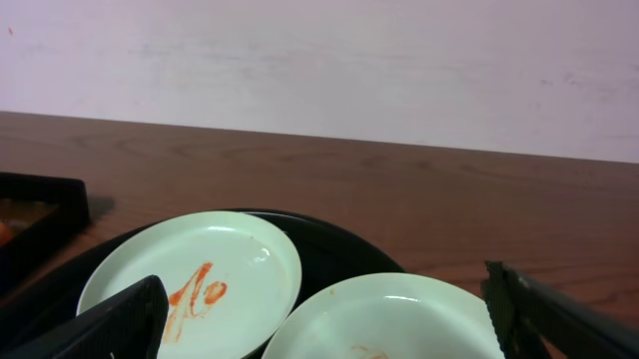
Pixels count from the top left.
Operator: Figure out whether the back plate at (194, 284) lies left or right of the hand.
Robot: Left.
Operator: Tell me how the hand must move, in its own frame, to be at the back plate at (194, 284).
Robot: 11.5 centimetres to the left, 14.4 centimetres down and 16.0 centimetres forward.
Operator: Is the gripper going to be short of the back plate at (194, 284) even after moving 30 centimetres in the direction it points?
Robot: No.
